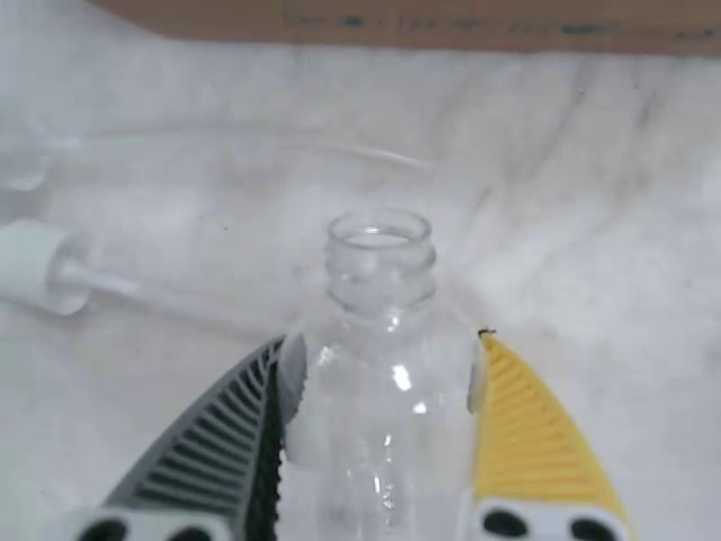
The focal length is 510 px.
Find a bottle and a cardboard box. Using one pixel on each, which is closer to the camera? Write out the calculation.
Bottle: at (379, 371), depth ≈ 12.9 cm
Cardboard box: at (491, 25), depth ≈ 10.3 cm
Depths: 10.3 < 12.9
Closer to the camera: cardboard box
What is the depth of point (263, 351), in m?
0.141
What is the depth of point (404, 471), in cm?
12.5
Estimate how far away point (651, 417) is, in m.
0.147
